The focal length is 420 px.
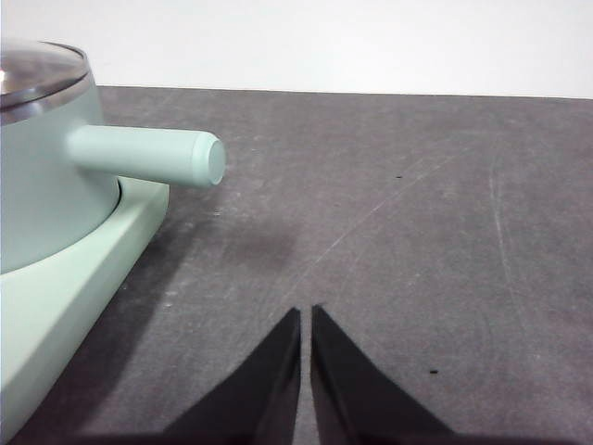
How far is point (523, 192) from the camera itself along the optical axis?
1.373 ft

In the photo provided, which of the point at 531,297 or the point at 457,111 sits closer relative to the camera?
the point at 531,297

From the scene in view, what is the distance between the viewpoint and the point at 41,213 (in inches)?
9.13

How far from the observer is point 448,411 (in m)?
0.225

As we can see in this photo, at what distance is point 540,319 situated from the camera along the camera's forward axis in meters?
0.279

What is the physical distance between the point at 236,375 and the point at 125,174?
0.189m

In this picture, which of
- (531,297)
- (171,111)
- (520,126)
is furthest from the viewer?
(171,111)

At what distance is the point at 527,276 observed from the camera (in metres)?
0.314

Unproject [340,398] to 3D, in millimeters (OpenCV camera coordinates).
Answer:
(7, 32, 76)

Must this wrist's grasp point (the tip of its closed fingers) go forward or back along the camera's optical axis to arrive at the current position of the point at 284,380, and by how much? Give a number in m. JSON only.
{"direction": "back", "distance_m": 0.036}

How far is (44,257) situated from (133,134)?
88 millimetres

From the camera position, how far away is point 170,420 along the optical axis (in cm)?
22.0

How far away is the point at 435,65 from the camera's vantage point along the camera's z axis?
64.6cm

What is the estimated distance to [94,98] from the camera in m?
0.254

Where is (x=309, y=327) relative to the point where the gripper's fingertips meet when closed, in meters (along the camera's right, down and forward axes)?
(0.003, 0.040, 0.150)

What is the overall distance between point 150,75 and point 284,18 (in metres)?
0.246

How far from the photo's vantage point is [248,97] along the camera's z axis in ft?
2.185

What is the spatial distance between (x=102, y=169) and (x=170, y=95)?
46.9 cm

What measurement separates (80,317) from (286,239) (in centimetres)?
16.9

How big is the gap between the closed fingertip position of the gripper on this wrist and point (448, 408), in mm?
147

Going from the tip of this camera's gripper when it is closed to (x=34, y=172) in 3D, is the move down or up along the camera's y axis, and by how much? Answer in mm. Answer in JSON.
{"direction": "up", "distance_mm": 55}

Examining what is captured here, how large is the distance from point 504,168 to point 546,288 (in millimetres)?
197

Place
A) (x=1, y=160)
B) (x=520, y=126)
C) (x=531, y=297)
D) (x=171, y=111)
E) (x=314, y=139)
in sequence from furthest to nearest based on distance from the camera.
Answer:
(x=171, y=111) > (x=520, y=126) > (x=314, y=139) > (x=531, y=297) > (x=1, y=160)

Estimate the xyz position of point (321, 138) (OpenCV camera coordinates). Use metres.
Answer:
(0.023, -0.105, 0.531)

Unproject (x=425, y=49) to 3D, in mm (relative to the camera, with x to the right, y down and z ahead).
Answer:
(184, -260, 635)

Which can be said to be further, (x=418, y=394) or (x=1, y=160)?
(x=418, y=394)

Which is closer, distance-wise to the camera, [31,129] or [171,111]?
[31,129]
